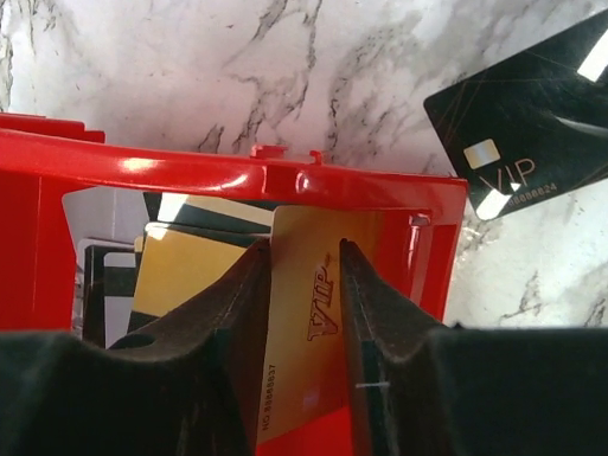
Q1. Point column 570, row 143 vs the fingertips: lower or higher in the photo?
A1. Point column 570, row 143 is higher in the photo.

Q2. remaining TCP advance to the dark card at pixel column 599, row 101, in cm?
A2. About 4.2 cm.

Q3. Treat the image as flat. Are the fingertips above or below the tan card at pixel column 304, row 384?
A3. In the image, the fingertips are above the tan card at pixel column 304, row 384.

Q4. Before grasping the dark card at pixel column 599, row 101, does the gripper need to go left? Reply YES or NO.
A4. NO

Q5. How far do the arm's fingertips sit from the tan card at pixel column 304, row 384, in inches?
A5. 1.6 in in a straight line.

